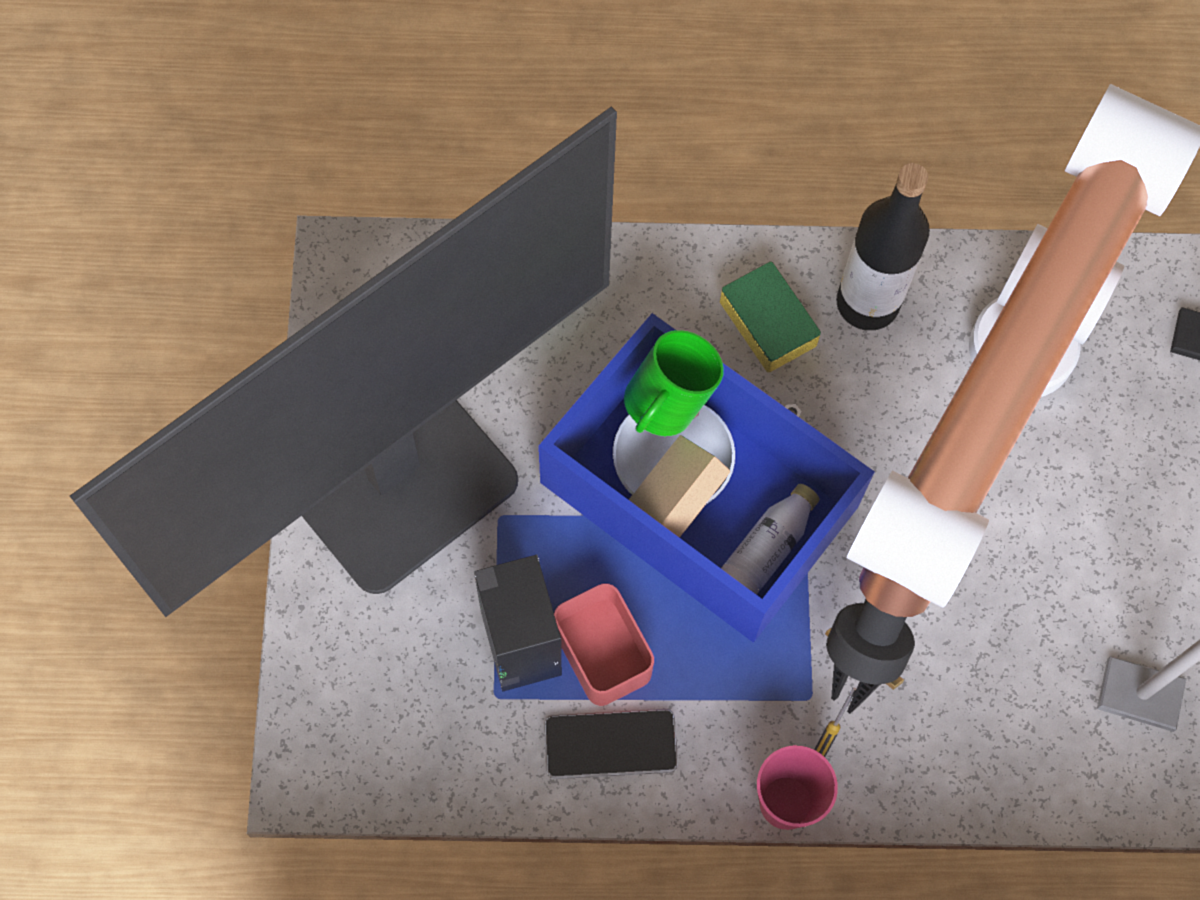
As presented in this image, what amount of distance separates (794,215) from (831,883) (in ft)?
3.449

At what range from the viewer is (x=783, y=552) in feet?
6.513

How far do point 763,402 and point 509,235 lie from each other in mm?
405

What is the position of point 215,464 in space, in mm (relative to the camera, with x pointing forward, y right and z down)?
(1636, -347, 13)

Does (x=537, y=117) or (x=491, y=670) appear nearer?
(x=491, y=670)

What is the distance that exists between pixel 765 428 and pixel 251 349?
1.089 m

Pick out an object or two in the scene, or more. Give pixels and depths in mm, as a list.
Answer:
- cup (796, 787): 1933 mm
- bottle (885, 254): 1948 mm

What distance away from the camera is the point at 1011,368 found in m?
1.708

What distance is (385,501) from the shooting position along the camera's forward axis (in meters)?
2.032

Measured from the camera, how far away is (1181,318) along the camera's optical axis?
2.120 metres

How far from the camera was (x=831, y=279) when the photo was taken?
2.148 meters

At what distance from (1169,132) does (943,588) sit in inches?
19.22

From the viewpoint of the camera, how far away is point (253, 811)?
1919 mm

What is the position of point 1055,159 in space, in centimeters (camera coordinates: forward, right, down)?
(295.4, 74.2, -47.3)

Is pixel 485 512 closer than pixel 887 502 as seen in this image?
No

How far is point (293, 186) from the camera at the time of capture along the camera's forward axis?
2.915m

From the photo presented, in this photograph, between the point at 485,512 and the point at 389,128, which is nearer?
the point at 485,512

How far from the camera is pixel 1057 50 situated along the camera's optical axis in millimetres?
3027
